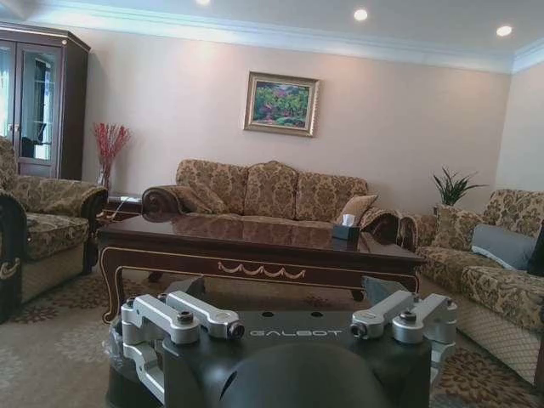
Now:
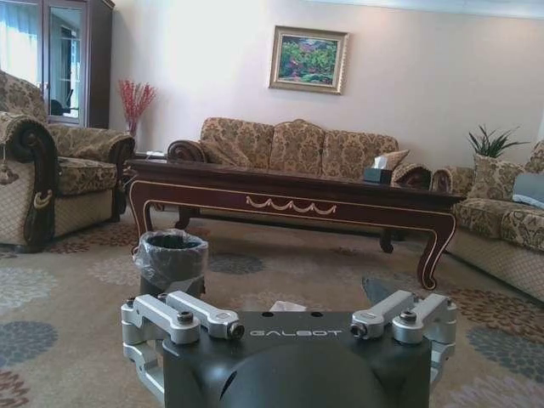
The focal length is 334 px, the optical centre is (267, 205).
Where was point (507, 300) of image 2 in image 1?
[468, 356]
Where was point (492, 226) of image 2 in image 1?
[453, 280]
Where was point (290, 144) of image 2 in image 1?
[264, 186]
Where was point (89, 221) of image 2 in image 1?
[59, 280]
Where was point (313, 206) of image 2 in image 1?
[283, 271]
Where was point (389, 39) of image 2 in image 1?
[358, 86]
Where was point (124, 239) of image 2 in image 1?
[95, 298]
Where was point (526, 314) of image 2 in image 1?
[484, 374]
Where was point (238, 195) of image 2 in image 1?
[210, 260]
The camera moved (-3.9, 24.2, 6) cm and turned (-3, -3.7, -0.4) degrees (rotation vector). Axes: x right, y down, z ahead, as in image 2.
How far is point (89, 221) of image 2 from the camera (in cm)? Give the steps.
In image 1: (59, 280)
Lens distortion: small
Corrected for the turn = (59, 280) rotated by (3, 3.7, 0.4) degrees = (89, 258)
Parallax in y = 258 - 221 = 37 px
Pixels from centre = 258 - 205 = 53 px
Depth = (focal length * move down - pixels from centre * move ahead) / parallax = (334 * 24.2 - 53 * 6) / 37 = (8082.8 - 318) / 37 = 7764.8 / 37 = 209.9 cm
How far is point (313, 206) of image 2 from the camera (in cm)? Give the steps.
In image 1: (283, 271)
Lens distortion: small
Corrected for the turn = (283, 271) rotated by (3, 3.7, 0.4) degrees = (304, 253)
Parallax in y = 253 - 206 = 47 px
Pixels from centre = 253 - 205 = 48 px
Depth = (focal length * move down - pixels from centre * move ahead) / parallax = (334 * 24.2 - 48 * 6) / 47 = (8082.8 - 288) / 47 = 7794.8 / 47 = 165.8 cm
